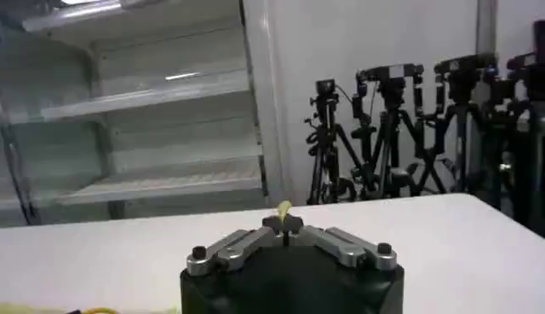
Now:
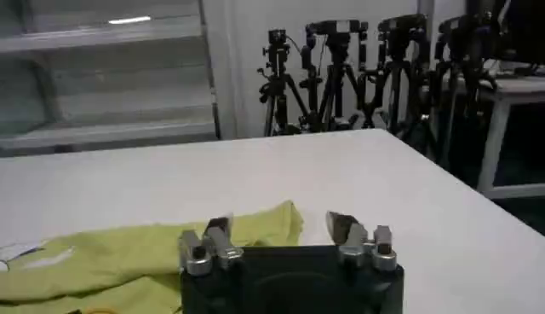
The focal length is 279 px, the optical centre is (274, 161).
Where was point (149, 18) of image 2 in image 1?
[201, 74]
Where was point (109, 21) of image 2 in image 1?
[165, 78]
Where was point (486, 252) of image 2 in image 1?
out of view
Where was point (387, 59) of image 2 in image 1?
[449, 102]
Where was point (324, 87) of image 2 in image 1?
[377, 135]
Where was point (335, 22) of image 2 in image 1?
[387, 68]
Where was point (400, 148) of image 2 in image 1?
[509, 225]
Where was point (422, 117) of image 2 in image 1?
[502, 167]
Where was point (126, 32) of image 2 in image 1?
[177, 92]
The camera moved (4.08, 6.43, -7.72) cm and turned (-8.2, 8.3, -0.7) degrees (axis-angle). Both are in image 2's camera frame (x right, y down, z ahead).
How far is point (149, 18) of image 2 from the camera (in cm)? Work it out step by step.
In image 1: (201, 74)
Lens distortion: small
Corrected for the turn = (201, 74) rotated by (8.2, -8.3, 0.7) degrees = (151, 20)
Shift in x = 151 - 149 = 2 px, too small to triangulate
Depth: about 132.0 cm
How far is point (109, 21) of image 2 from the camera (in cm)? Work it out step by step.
In image 1: (165, 78)
Lens distortion: small
Corrected for the turn = (165, 78) rotated by (8.2, -8.3, 0.7) degrees = (108, 22)
Shift in x = 108 - 109 = -1 px, too small to triangulate
Depth: about 131.8 cm
